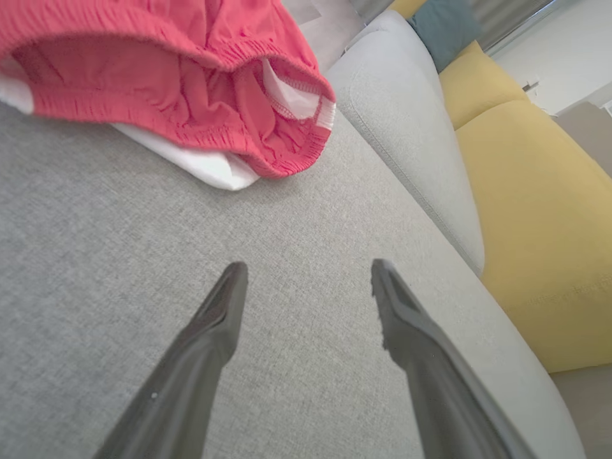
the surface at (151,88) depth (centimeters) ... 15.0
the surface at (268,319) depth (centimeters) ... 16.6
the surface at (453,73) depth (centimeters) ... 214.6
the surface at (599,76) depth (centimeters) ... 152.7
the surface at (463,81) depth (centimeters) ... 189.0
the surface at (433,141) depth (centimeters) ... 75.5
